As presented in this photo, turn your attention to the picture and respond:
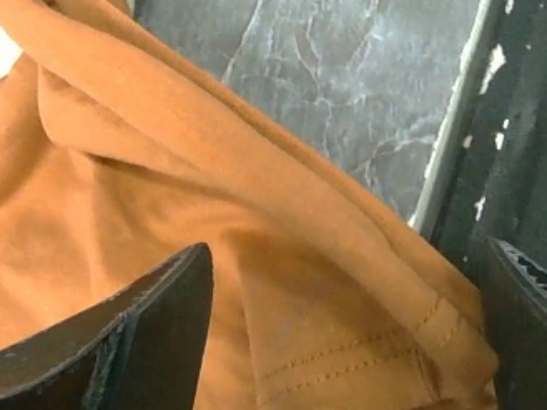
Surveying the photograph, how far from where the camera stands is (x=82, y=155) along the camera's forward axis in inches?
7.83

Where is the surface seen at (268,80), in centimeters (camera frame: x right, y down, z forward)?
(-0.1, -3.6, 18.9)

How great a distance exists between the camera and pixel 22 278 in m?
0.21

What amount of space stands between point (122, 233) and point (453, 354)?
0.10m

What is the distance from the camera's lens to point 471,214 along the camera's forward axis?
151 mm

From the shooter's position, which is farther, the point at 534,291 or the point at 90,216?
the point at 90,216

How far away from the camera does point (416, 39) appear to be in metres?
0.17

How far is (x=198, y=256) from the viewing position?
142 mm

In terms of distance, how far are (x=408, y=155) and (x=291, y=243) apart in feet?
0.12

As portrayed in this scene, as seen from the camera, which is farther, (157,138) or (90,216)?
(90,216)

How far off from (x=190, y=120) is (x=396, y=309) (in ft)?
0.19

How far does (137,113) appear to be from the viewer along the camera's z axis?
0.477 feet

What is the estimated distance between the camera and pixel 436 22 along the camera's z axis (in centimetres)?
16.3

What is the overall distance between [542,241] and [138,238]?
0.350 ft

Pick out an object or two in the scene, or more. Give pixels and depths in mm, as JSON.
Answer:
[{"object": "folded hem", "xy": [361, 362], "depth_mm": 143}]

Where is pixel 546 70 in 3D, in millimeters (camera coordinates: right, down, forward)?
(64, -32, 145)

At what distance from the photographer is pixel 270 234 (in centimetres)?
16.2

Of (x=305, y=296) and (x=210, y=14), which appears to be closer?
(x=305, y=296)
